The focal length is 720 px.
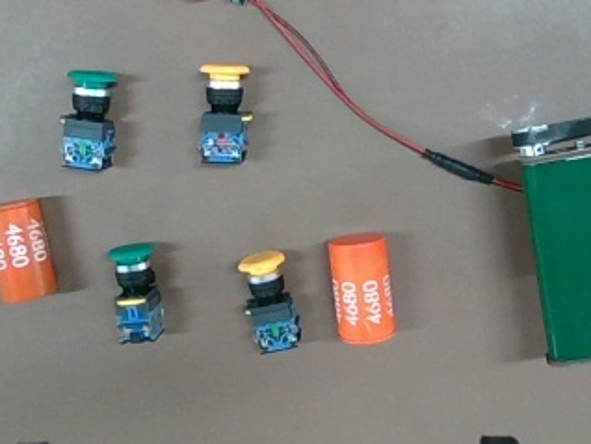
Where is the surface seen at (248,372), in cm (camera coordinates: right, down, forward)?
(-4.1, 12.9, 63.1)

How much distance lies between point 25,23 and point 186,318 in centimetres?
28.1

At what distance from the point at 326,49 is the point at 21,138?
0.877 ft

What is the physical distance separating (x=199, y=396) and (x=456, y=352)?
225mm

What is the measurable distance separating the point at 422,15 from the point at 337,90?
9.0 cm

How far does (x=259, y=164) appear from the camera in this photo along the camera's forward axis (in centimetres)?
59.9

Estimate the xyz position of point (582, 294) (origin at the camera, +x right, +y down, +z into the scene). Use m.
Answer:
(0.211, 0.053, 0.525)

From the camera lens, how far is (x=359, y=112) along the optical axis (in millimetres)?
584

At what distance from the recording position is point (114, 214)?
2.022 feet

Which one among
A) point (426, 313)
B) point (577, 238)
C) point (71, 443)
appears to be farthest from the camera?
point (71, 443)

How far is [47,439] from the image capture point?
656 millimetres

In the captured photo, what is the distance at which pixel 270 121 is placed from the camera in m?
0.591

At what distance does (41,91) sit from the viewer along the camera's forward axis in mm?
601

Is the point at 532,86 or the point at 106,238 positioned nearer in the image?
the point at 532,86

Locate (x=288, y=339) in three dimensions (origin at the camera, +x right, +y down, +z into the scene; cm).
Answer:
(-0.5, 9.4, 59.2)

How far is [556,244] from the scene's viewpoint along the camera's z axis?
521mm

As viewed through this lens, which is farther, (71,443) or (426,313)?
(71,443)

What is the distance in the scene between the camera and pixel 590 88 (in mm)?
565

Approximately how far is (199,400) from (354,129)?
0.889ft

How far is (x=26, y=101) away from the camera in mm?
604

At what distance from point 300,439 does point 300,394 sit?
0.041 meters

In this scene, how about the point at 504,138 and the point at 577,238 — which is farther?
the point at 504,138

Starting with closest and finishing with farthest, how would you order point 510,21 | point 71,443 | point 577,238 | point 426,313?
1. point 577,238
2. point 510,21
3. point 426,313
4. point 71,443
